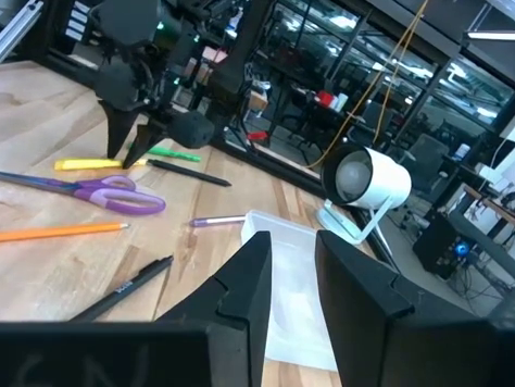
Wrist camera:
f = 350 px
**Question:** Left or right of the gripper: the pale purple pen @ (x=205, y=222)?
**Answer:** left

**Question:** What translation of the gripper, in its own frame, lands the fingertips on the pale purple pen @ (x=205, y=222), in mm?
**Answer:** left by 93 mm, down by 145 mm, forward by 322 mm

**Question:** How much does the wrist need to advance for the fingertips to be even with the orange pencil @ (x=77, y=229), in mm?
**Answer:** 201 mm

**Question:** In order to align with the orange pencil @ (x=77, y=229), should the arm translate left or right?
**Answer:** left

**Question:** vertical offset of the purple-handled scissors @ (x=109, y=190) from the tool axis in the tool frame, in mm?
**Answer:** down by 85 mm

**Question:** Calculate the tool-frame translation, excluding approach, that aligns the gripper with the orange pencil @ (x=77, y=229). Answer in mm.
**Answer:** left by 191 mm, down by 95 mm

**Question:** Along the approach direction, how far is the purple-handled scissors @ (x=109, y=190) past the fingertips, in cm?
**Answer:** 27.8 cm

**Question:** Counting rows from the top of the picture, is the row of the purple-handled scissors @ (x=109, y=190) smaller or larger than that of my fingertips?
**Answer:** smaller

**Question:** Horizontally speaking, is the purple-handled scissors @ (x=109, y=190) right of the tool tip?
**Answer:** no

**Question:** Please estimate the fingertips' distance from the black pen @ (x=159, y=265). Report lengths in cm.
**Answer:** 26.4 cm

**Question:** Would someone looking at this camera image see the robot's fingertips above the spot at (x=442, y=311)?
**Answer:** yes

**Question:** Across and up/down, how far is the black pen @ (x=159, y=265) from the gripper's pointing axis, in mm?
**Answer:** left by 117 mm, down by 132 mm

